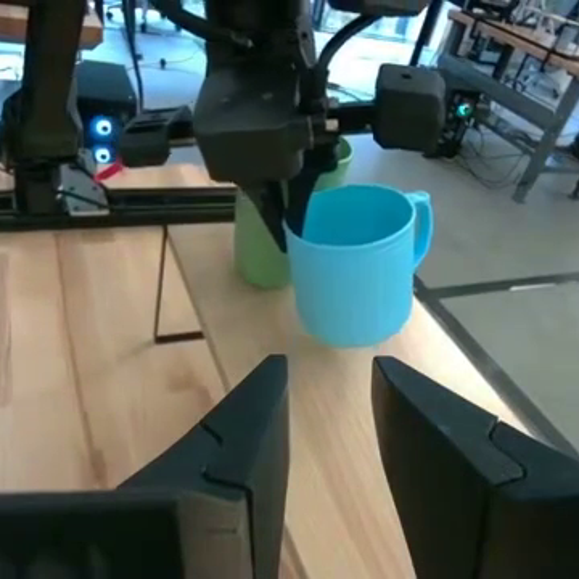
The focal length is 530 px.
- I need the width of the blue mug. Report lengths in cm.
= 8.3
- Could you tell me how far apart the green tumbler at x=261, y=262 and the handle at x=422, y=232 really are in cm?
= 13.3
